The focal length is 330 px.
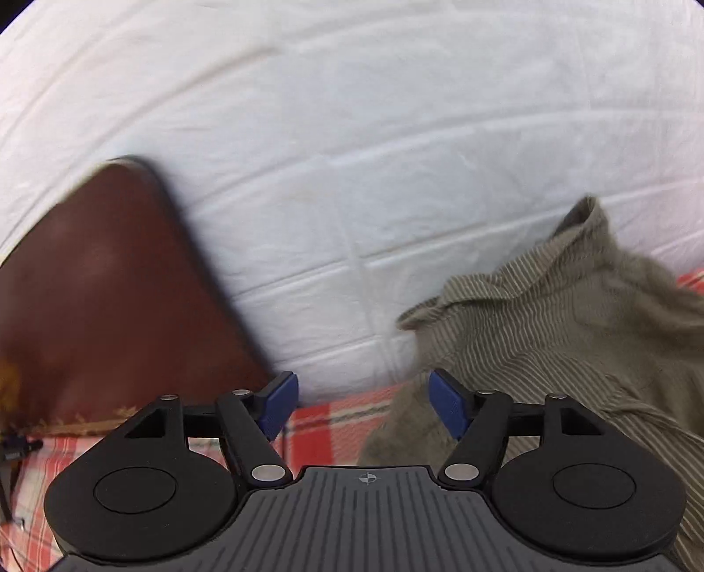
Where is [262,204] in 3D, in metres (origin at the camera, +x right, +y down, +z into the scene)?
(-0.079, -0.072, 0.236)

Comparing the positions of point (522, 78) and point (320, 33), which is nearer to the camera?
point (320, 33)

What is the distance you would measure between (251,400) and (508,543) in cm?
8.9

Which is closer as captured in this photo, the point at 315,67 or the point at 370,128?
the point at 315,67

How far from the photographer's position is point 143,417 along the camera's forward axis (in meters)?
0.077

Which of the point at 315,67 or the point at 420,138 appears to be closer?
the point at 315,67

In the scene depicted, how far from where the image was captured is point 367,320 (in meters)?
0.308

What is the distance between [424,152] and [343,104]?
69 millimetres

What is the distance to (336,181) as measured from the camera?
0.232 m

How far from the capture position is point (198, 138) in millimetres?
199

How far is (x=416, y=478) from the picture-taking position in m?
0.059

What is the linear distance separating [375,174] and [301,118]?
6.9 cm

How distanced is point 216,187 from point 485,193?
0.214 m

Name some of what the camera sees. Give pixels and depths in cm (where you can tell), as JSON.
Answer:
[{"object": "white brick-pattern wall", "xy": [352, 175], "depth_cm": 23.1}, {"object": "shirt", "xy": [562, 343]}]

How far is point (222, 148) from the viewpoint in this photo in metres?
0.207

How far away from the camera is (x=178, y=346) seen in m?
0.287

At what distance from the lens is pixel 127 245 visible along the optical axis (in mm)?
222

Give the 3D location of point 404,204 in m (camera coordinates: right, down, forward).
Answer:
(0.030, -0.072, 0.248)
